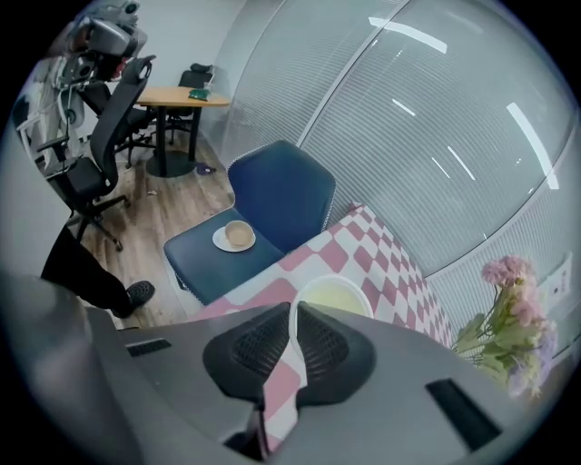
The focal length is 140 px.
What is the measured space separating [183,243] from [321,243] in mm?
519

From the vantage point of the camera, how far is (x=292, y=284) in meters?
0.222

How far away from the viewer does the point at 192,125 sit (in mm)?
993

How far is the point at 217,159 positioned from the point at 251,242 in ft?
5.311

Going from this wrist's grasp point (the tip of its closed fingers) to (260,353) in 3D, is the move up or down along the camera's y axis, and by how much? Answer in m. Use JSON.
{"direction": "down", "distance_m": 0.023}

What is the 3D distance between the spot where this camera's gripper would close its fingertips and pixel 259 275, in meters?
0.109

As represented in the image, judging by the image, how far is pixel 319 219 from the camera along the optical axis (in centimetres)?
48.9

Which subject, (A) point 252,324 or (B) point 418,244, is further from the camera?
(B) point 418,244

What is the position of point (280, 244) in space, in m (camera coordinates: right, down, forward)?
(-0.065, 0.046, 0.642)

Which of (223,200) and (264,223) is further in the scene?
(223,200)

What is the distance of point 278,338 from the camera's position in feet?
0.301

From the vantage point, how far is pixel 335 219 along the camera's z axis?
33.62 inches

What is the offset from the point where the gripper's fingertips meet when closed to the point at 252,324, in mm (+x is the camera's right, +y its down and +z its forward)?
(-17, -1, -36)

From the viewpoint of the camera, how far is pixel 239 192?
1.962ft

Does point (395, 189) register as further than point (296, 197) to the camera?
Yes

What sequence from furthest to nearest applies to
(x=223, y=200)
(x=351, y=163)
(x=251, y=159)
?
(x=223, y=200) → (x=351, y=163) → (x=251, y=159)

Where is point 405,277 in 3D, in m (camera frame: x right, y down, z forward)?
(0.444, 0.170, 0.454)

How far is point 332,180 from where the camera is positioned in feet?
1.547

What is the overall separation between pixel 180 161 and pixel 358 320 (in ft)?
6.498

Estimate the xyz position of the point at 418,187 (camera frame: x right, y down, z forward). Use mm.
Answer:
(593, -227, 513)

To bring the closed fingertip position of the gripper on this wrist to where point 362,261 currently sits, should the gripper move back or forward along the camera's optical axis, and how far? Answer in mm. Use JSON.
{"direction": "forward", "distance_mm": 257}

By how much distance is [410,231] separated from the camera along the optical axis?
59.4 centimetres

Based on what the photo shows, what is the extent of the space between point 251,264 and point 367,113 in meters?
0.932

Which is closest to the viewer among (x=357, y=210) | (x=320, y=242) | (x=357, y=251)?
(x=320, y=242)

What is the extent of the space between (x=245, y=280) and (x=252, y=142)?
1.186 meters

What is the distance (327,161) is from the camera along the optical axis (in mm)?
765

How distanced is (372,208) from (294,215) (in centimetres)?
45.9
